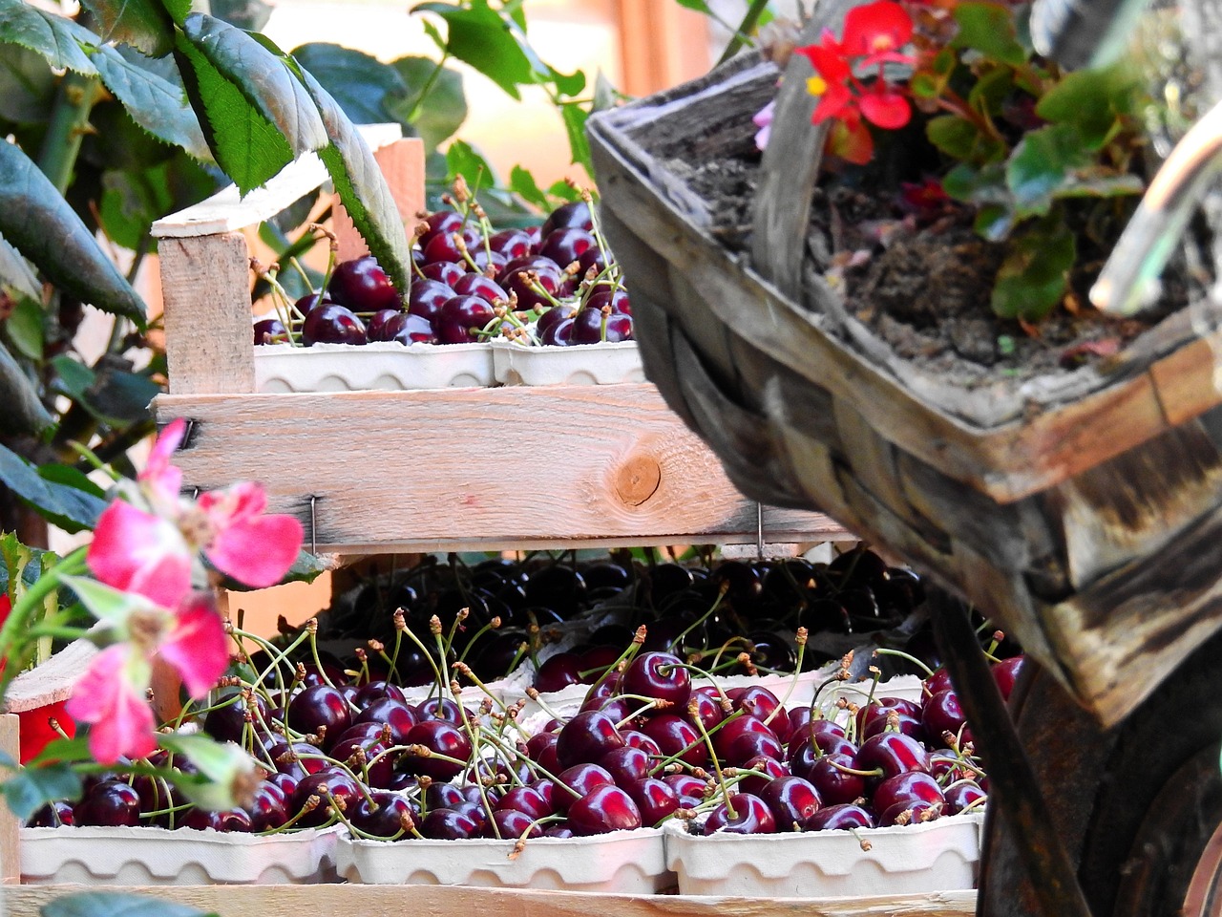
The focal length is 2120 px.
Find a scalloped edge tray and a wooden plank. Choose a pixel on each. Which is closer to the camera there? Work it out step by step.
Scalloped edge tray: at (520, 872), depth ≈ 70.2 cm
Wooden plank: at (478, 467), depth ≈ 79.9 cm
Comparison: 70.2 < 79.9
Answer: scalloped edge tray
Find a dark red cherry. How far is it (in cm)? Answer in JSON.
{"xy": [603, 812], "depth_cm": 71.6}
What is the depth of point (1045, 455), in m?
0.42
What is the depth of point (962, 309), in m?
0.44
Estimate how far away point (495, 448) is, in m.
0.80
